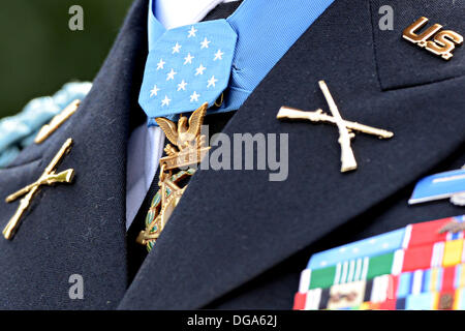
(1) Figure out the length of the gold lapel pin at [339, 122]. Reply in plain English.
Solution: I'd put the gold lapel pin at [339, 122] at 4.0 cm.
